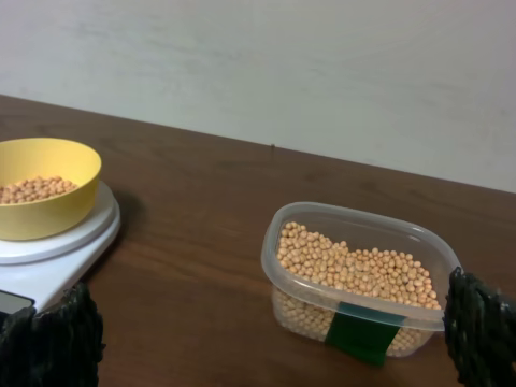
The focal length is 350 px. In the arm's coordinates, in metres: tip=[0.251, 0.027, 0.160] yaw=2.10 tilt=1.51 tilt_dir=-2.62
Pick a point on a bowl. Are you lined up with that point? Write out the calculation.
Bowl: at (10, 161)
Where the gripper would land if it went straight down: below the picture
Offset right in the picture ≈ -0.237 m
Offset up in the picture ≈ 0.240 m
Picture right, in the arm's axes = (cos(yaw), sin(yaw)) = (cos(2.10), sin(2.10)) = (-0.505, 0.863)
Picture up, in the arm's axes = (-sin(yaw), cos(yaw)) = (-0.863, -0.505)
Move = offset right × picture right + offset up × picture up = -0.237 × (-0.505, 0.863) + 0.240 × (-0.863, -0.505) = (-0.087, -0.326) m
New position = tip + move = (0.251, 0.027) + (-0.087, -0.326) = (0.164, -0.299) m
Distance to move = √((-0.087)² + (-0.326)²) = 0.337 m
Lined up (within 0.02 m)? 0.337 ≥ 0.02, so no
